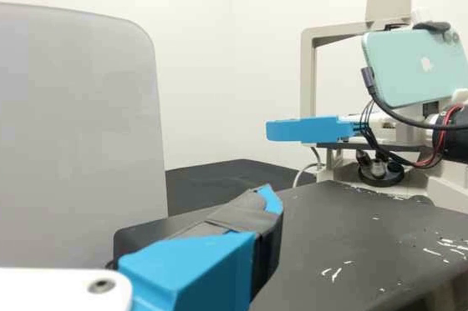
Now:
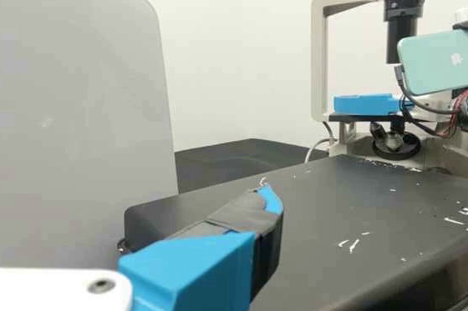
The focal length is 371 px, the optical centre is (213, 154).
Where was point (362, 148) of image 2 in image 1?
[348, 175]
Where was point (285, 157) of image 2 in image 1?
[274, 179]
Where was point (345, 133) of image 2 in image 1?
[332, 159]
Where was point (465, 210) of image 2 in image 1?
[443, 241]
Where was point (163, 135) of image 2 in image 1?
[155, 158]
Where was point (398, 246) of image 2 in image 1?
[378, 275]
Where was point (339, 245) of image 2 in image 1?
[322, 274]
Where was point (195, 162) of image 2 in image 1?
[185, 181]
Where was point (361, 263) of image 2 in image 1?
[343, 291]
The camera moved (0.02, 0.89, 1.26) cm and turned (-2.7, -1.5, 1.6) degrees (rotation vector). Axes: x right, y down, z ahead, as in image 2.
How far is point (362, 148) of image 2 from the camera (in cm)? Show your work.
Same point in image 1: (348, 175)
Lens distortion: small
Corrected for the turn = (348, 175) rotated by (2.7, 1.5, -1.6) degrees = (359, 154)
Shift in y = 154 − 148 = 6 px, too small to triangulate
Estimated depth ≈ 65.6 cm
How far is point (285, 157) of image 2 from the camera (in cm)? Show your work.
Same point in image 1: (274, 179)
Lens distortion: small
Corrected for the turn = (274, 179) rotated by (2.7, 1.5, -1.6) degrees = (284, 160)
Shift in y = 160 − 157 = 3 px, too small to triangulate
Estimated depth ≈ 108.7 cm
